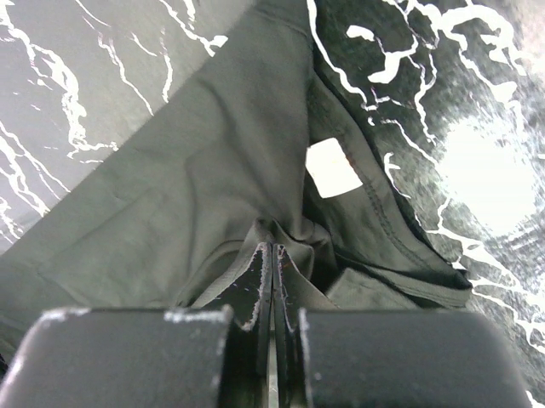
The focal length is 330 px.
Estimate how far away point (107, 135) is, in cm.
22.9
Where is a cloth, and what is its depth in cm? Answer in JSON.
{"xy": [162, 227], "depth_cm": 25.4}
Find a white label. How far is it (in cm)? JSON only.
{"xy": [329, 169], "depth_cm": 18.6}
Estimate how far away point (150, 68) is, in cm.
19.4
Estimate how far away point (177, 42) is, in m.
0.181
